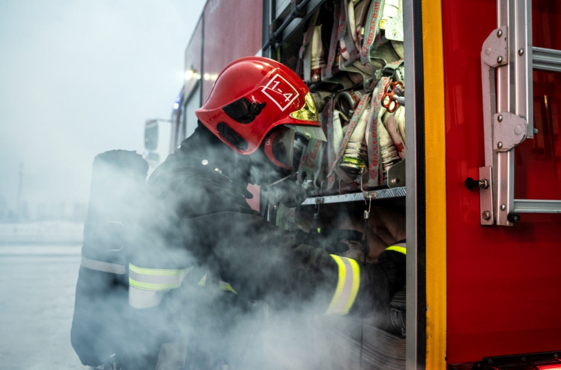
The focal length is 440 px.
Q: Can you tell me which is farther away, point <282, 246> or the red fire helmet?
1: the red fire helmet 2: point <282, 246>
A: 1
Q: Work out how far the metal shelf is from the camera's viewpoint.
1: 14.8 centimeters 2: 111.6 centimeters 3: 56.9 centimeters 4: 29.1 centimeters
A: 2
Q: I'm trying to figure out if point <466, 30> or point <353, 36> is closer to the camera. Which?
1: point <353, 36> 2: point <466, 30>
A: 2
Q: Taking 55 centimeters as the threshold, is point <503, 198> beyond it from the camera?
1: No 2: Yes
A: 2
